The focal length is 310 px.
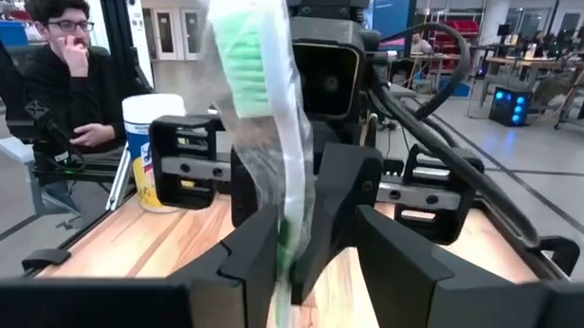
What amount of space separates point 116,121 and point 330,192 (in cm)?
143.3

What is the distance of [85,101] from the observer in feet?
4.026

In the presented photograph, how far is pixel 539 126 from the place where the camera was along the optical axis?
4.226 metres

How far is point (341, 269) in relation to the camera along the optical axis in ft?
1.515

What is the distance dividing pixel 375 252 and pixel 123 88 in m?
0.654

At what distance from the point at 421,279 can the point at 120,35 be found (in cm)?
67.5

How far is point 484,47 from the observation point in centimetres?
495.3

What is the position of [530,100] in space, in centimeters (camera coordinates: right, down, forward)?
(316.5, -83.6, 409.7)

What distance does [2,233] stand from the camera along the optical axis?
6.087 ft

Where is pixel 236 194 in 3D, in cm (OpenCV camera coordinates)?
(-3.0, 1.7, 16.6)

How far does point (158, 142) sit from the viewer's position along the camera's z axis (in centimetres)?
17.9

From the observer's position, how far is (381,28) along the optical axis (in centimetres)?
90.7

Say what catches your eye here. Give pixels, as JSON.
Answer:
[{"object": "person", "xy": [50, 79]}]

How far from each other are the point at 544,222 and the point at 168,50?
509.6 centimetres

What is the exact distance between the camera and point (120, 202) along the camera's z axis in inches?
24.40

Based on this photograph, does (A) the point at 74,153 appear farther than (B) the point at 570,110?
No

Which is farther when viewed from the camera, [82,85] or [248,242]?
[82,85]

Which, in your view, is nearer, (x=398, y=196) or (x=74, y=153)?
(x=398, y=196)
